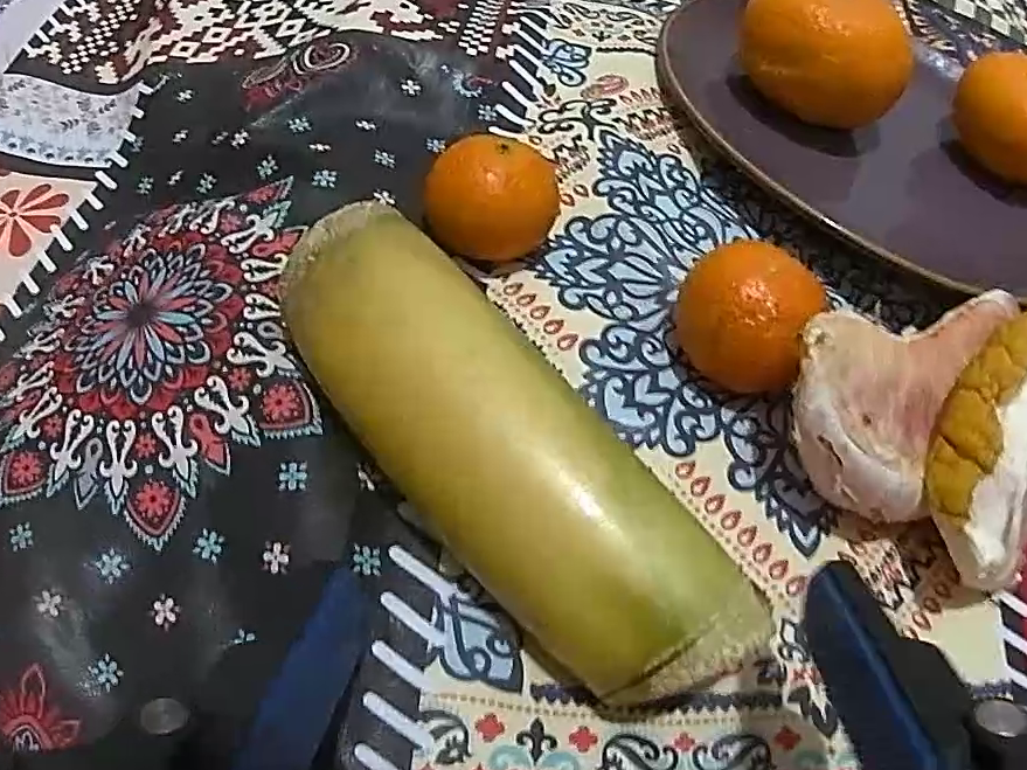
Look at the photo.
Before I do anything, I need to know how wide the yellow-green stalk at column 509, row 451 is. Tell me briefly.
The yellow-green stalk at column 509, row 451: about 3.7 centimeters.

